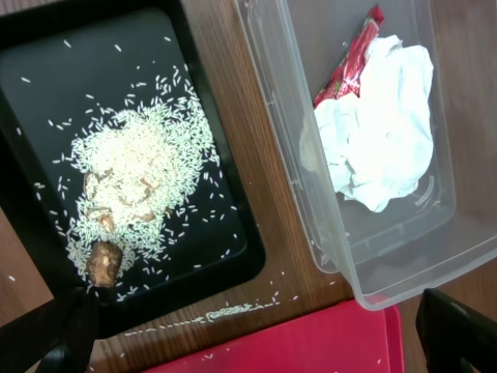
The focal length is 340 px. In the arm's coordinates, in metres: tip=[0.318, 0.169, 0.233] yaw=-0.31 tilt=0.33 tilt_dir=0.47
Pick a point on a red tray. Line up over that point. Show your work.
Red tray: pixel (343, 340)
Spot straight below the gripper: (196, 167)
Gap right in the picture: about 0.175 m
Gap up in the picture: about -0.226 m
Picture right, in the arm's axes = (cos(yaw), sin(yaw)) = (cos(-0.31), sin(-0.31)) = (0.952, -0.305)
Picture up, in the arm's axes = (-sin(yaw), cos(yaw)) = (0.305, 0.952)
Move = gap right * picture right + gap up * picture up = 0.175 * (0.952, -0.305) + (-0.226) * (0.305, 0.952) = (0.098, -0.269) m
New position = tip + move = (0.318, 0.169) + (0.098, -0.269) = (0.416, -0.100) m
Length of the move = sqrt(0.098^2 + (-0.269)^2) = 0.286 m
Lined up already (within 0.02 m)? 0.286 >= 0.02, so no
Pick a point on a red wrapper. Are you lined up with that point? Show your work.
Red wrapper: pixel (343, 84)
Spot straight below the gripper: (196, 167)
Gap right in the picture: about 0.136 m
Gap up in the picture: about 0.079 m
Picture right, in the arm's axes = (cos(yaw), sin(yaw)) = (cos(-0.31), sin(-0.31)) = (0.952, -0.305)
Picture up, in the arm's axes = (-sin(yaw), cos(yaw)) = (0.305, 0.952)
Move = gap right * picture right + gap up * picture up = 0.136 * (0.952, -0.305) + 0.079 * (0.305, 0.952) = (0.154, 0.034) m
New position = tip + move = (0.318, 0.169) + (0.154, 0.034) = (0.472, 0.203) m
Length of the move = sqrt(0.154^2 + 0.034^2) = 0.158 m
Lined up (within 0.02 m)? 0.158 >= 0.02, so no
